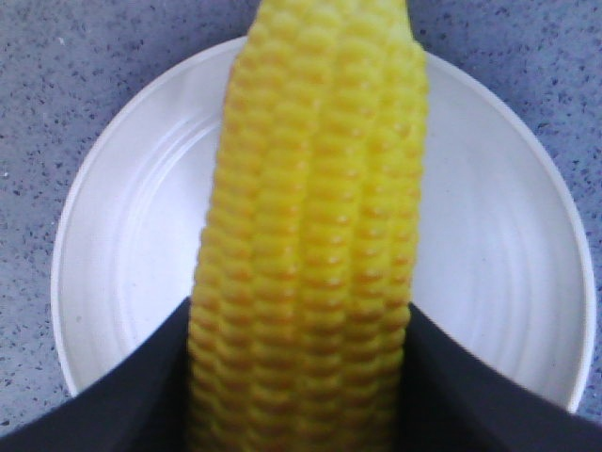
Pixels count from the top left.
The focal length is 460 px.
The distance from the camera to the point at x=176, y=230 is 19.7 cm.
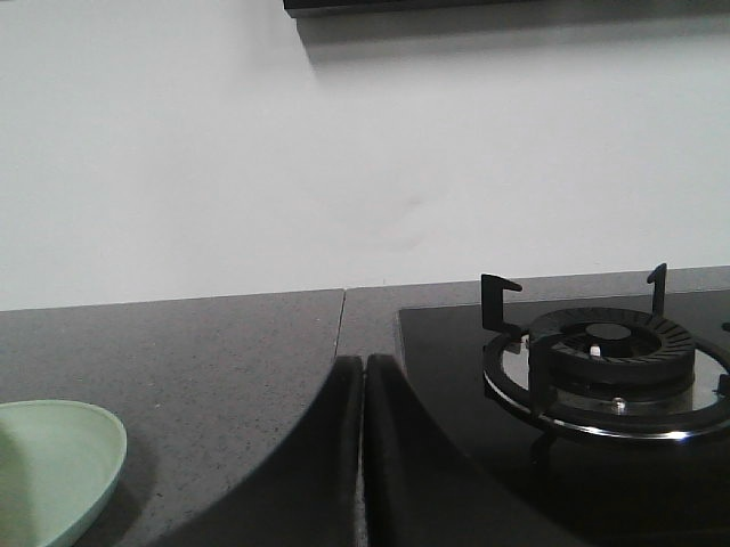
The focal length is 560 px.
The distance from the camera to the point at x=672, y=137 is 65.2 cm.
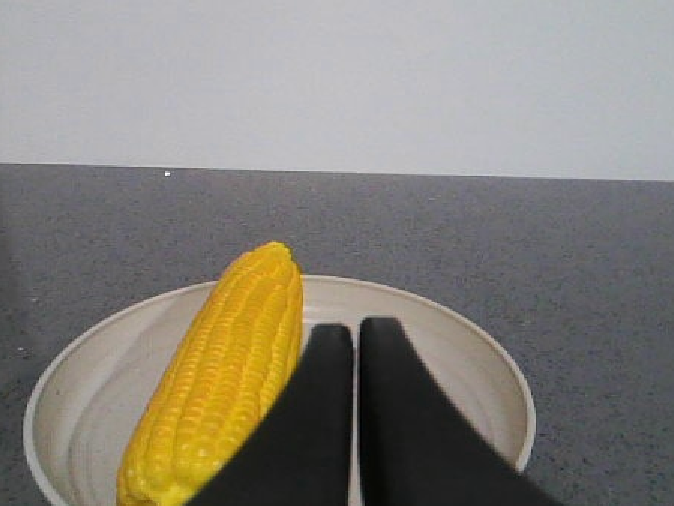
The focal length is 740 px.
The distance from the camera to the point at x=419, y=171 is 66.0 cm.
